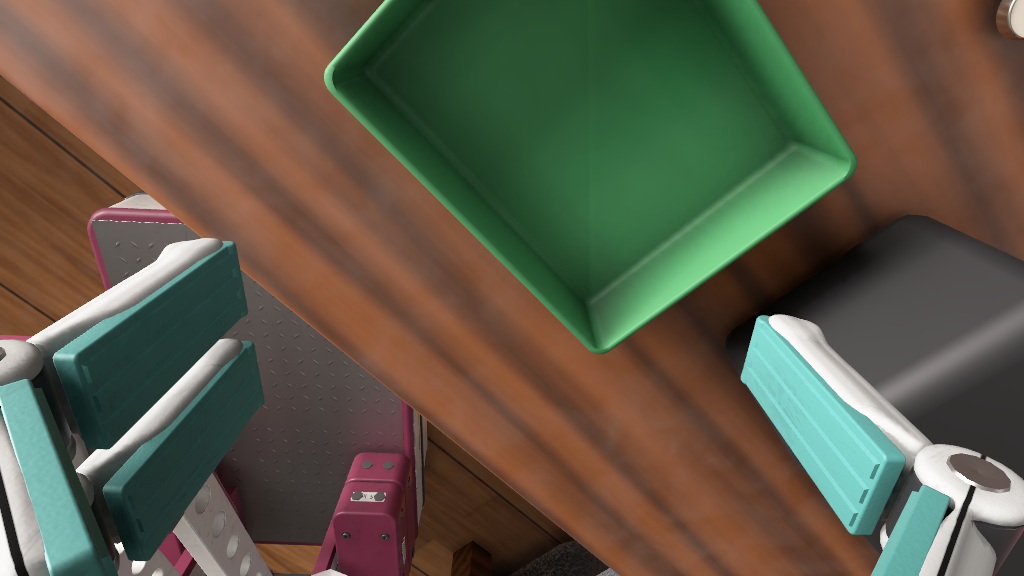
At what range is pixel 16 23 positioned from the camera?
284 millimetres

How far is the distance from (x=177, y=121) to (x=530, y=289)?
22.1cm

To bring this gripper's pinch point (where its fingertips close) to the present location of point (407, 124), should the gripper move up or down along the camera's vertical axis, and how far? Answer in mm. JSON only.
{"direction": "up", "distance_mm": 100}

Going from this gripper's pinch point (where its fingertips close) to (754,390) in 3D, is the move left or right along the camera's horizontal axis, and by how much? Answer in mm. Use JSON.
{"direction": "right", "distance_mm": 60}

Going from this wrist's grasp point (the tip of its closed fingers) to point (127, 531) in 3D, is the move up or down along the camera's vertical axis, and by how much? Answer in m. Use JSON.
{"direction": "down", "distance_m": 0.030}

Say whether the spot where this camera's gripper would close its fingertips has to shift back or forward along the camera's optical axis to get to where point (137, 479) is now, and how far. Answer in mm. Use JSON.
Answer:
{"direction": "back", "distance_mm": 39}

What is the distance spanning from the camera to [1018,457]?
0.835 feet

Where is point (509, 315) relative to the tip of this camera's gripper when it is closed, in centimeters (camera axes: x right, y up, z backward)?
(0.1, -0.6, -22.7)

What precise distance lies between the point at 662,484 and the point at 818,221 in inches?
8.94

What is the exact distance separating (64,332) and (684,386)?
0.36 meters

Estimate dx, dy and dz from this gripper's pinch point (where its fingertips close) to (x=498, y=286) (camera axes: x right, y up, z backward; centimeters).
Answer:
(-0.6, 1.3, -21.8)

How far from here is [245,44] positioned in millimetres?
288

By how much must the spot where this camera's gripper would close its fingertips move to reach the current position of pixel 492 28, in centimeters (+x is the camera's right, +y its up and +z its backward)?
(-0.8, 14.6, -14.7)

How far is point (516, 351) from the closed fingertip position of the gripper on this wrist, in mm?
242

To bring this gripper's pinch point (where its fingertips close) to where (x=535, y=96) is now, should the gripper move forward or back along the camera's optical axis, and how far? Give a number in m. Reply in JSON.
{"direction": "forward", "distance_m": 0.162}

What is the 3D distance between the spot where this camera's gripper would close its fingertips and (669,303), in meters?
0.18

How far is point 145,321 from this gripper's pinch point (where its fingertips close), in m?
0.07

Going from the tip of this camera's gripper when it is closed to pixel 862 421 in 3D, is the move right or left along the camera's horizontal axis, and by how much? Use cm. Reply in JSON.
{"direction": "right", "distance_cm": 6.3}

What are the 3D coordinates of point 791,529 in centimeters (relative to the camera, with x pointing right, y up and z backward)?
(23.0, -19.9, -44.6)

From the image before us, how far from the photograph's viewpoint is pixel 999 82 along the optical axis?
0.967 ft
